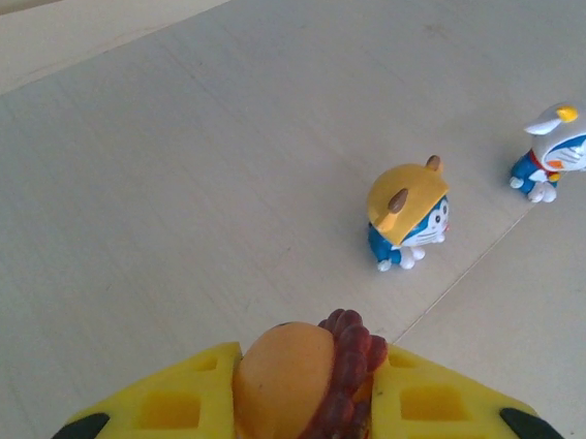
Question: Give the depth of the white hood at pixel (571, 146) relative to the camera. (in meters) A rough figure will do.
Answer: Approximately 0.16 meters.

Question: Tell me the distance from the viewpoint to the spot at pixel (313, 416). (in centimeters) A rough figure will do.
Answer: Approximately 6 centimeters.

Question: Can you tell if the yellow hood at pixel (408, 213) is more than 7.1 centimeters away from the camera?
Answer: Yes.

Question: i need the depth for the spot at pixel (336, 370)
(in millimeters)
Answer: Approximately 70 millimeters.

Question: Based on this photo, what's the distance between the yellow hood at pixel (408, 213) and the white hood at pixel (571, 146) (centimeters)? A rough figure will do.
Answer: Approximately 8 centimeters.

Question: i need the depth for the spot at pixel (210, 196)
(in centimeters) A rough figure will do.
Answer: Approximately 17 centimeters.

